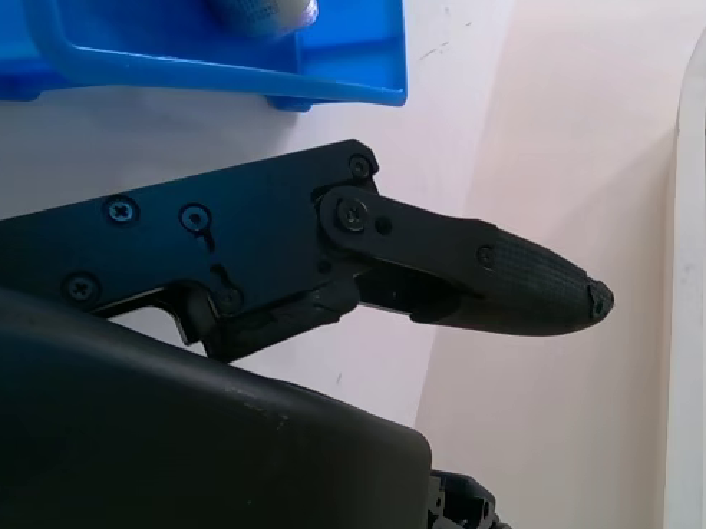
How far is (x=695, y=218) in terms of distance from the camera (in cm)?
70.0

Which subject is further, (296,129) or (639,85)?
(639,85)

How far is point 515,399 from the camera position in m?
0.856

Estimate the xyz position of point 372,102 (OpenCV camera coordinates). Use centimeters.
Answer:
(1.1, -8.8, 31.0)

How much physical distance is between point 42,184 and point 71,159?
0.016 metres

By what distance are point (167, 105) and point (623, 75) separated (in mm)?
956

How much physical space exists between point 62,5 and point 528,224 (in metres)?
0.852

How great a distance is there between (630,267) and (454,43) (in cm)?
47.2

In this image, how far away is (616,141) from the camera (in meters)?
0.959

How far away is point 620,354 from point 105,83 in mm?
830

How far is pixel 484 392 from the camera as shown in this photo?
0.880 metres

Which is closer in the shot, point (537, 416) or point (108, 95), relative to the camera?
point (108, 95)

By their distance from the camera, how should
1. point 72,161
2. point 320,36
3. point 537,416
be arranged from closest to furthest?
1. point 72,161
2. point 320,36
3. point 537,416

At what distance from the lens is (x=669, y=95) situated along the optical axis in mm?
947

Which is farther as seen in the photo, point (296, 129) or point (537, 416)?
point (537, 416)

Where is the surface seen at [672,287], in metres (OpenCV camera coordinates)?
(0.399, 0.028, 0.675)

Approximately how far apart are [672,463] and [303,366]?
0.449m

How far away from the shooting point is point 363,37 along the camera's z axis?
13.46 inches

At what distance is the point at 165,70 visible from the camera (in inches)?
6.95

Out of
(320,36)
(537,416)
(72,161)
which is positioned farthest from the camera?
(537,416)

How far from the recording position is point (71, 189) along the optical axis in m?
0.234

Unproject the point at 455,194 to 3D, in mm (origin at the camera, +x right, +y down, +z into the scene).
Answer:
(120, -82, 659)

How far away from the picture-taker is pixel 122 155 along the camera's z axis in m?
0.256
